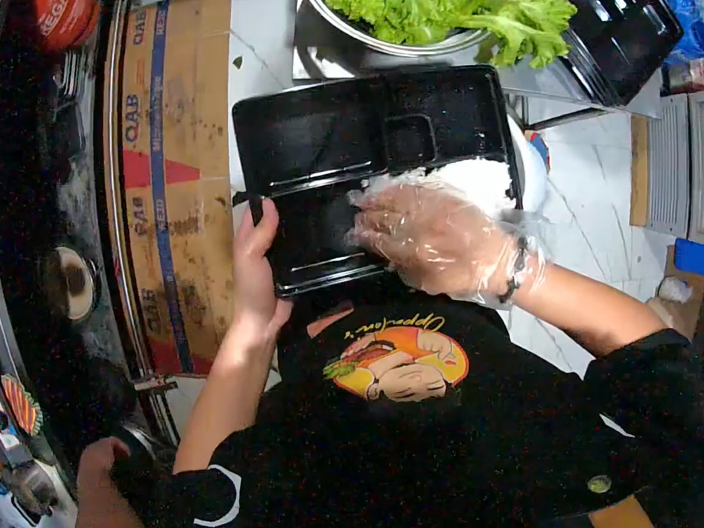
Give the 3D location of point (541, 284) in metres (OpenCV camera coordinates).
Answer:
(0.163, 0.020, 0.289)

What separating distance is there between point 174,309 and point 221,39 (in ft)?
3.41

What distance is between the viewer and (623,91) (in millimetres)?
422

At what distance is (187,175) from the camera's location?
1256 mm

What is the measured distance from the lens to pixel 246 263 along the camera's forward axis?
31.3 centimetres

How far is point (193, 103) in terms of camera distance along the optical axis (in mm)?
1197

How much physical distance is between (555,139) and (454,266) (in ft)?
3.99

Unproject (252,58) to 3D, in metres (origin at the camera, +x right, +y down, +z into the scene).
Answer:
(-0.368, -0.726, 1.144)

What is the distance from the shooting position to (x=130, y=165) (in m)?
1.22

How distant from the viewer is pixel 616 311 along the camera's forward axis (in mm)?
285

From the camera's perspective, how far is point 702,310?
1.20 meters

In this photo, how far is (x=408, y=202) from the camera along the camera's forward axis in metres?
0.31

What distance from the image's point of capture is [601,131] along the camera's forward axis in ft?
3.77

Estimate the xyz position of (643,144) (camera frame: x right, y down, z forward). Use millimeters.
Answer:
(1233, -491, 1147)
